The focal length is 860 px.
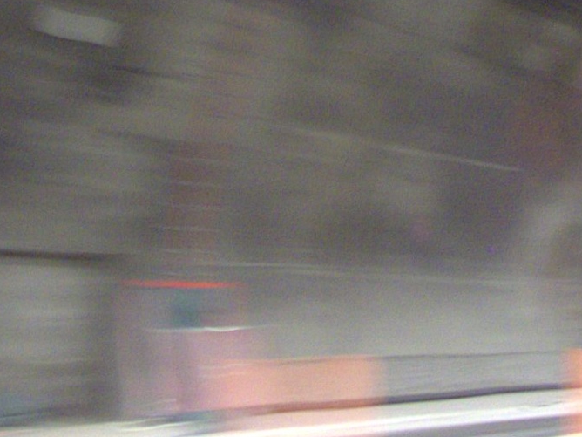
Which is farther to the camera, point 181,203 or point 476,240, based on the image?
point 476,240

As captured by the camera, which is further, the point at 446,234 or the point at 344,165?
the point at 446,234

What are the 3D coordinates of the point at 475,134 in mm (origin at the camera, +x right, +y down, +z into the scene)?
(3102, -1326, 14748)

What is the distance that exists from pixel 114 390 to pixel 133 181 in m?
2.59

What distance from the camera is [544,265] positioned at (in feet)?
56.8

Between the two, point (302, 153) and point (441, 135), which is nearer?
point (302, 153)

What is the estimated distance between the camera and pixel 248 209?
1240 cm

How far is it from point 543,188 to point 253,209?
6.72 metres

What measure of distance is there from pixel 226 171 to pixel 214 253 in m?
1.10

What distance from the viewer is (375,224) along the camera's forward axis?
14082 mm

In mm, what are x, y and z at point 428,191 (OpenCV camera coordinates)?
(2320, -428, 14714)

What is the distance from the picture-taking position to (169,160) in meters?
11.4

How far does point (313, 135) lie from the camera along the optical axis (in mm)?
12718

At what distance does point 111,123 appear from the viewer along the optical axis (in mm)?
10770

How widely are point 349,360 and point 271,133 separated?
3.73 m

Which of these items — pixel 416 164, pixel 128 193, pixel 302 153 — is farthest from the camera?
pixel 416 164

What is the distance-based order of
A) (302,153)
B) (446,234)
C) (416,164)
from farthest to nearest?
(446,234) → (416,164) → (302,153)

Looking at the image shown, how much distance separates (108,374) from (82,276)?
1.28m

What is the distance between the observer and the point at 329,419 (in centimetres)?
1148

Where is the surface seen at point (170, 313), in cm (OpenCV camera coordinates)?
(-163, 123, 1158)

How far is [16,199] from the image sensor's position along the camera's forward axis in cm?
1022

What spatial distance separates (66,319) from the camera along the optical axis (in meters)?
11.1

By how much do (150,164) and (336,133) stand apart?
3.06 m
